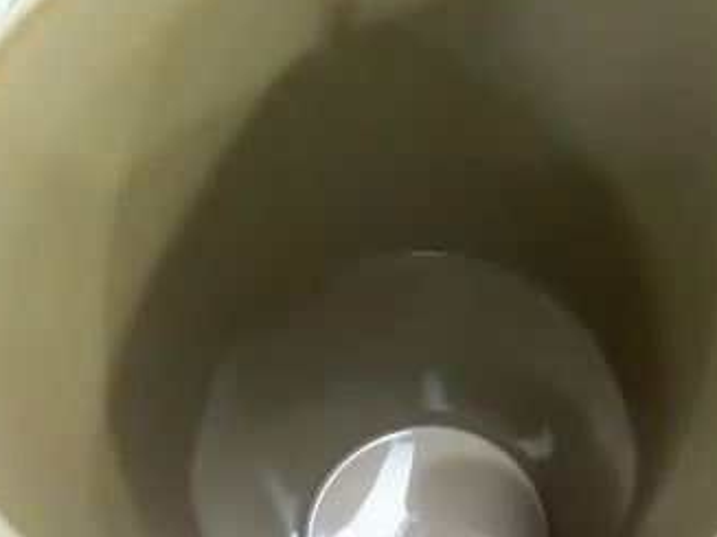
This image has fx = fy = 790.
what depth is the surface at (476, 516) at -> Roughly 153 mm
How far into the scene is the surface at (415, 257), counting from the camera? -> Roughly 164 mm
How far away from the viewer does the surface at (400, 503) sit? -> Roughly 155 mm
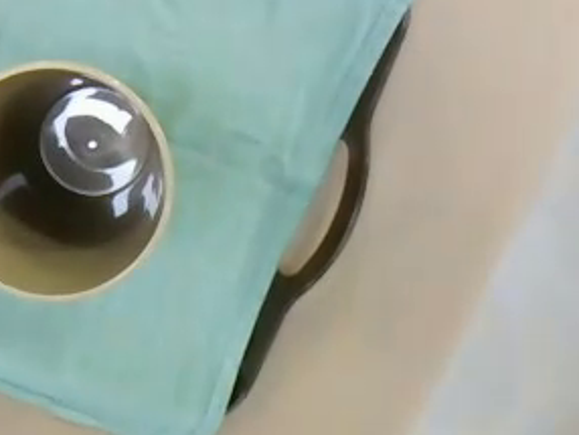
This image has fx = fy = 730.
what depth is the surface at (185, 262) at -> Roughly 428 mm
How far into the scene is the surface at (569, 324), counting from the camera? -> Roughly 1479 mm
How far away from the viewer does the surface at (231, 71) sit? -> Roughly 408 mm
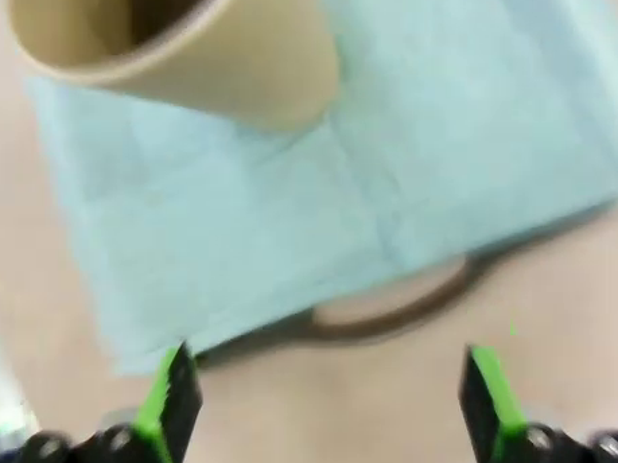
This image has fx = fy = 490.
what depth is the surface at (73, 58) at -> Roughly 130 mm
How far into the scene is the surface at (54, 154), counting from the camera? -> Roughly 303 mm
How far away from the viewer does the surface at (467, 85) sit? -> Roughly 233 mm
